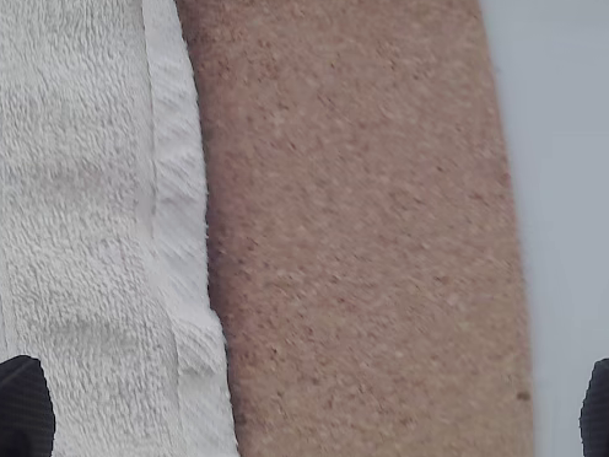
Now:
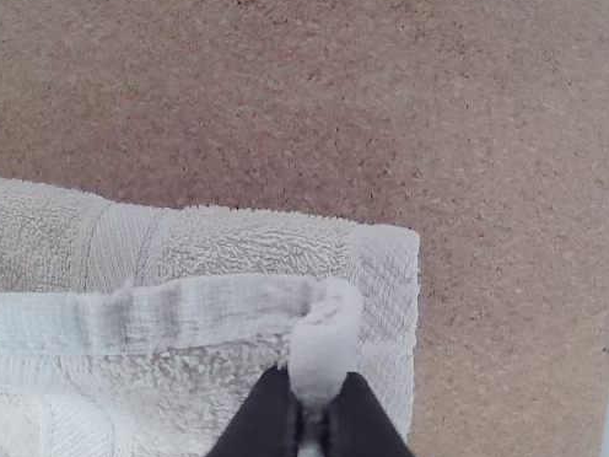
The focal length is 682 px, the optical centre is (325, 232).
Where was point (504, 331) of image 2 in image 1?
[390, 402]
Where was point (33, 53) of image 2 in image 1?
out of view
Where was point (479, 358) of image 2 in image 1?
[368, 435]
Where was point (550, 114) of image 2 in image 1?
[400, 131]
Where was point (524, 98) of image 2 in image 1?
[364, 121]
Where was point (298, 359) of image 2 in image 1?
moved
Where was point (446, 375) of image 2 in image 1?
out of view
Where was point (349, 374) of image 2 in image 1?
on the gripper
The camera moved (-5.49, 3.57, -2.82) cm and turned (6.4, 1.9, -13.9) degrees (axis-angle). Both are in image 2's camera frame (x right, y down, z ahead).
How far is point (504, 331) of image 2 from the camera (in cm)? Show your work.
Match in image 1: (390, 402)
Lens distortion: too large to triangulate
Depth by eye: about 19.4 cm
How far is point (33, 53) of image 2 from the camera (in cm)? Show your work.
Match in image 1: out of view, so can't triangulate
Depth by eye: about 20.6 cm
